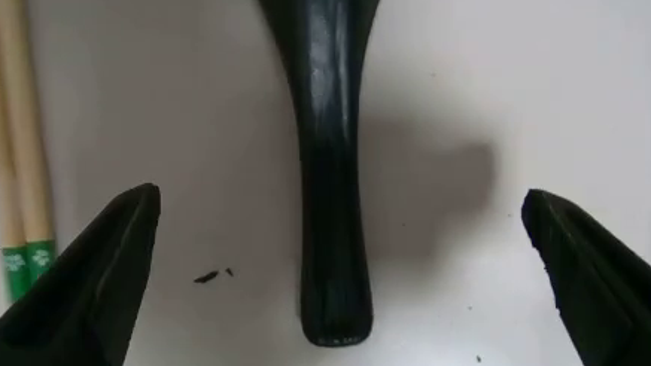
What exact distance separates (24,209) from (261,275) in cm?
7.3

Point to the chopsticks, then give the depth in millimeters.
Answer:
(6, 125), 143 millimeters

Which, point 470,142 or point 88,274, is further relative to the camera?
point 470,142

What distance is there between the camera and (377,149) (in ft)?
0.513

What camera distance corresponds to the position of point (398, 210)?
156mm

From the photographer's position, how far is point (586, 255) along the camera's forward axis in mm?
100

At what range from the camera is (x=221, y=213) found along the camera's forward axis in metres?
0.151

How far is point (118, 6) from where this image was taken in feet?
0.491

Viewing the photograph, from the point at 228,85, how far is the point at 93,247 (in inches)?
2.94

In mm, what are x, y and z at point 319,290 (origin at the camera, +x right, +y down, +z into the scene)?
(-2, 32, 144)

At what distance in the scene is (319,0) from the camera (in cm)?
13.5

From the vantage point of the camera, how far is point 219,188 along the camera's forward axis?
151 millimetres

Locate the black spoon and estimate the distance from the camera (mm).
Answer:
(334, 125), 141 mm

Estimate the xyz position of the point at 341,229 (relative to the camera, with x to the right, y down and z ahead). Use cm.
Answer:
(0.5, 1.4, 14.3)

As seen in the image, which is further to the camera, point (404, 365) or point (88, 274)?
point (404, 365)

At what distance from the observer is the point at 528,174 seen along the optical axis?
16.2 centimetres

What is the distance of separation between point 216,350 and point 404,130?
92 millimetres

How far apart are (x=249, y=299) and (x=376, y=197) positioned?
51mm
